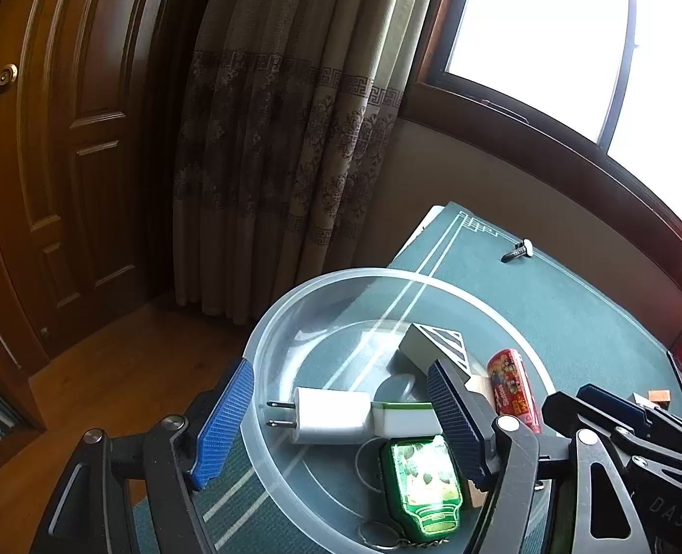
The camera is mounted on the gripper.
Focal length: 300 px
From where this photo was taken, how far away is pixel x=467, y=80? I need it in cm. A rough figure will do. I'd estimate 64 centimetres.
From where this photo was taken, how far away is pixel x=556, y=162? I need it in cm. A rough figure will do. I'd estimate 55 centimetres.
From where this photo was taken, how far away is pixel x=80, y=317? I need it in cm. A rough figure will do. I'd estimate 76 centimetres.
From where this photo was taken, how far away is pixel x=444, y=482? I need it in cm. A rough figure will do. I'd estimate 12 centimetres.
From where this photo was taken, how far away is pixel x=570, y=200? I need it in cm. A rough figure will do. I'd estimate 56 centimetres.
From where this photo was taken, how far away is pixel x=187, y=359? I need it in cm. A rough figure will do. I'd estimate 91 centimetres.
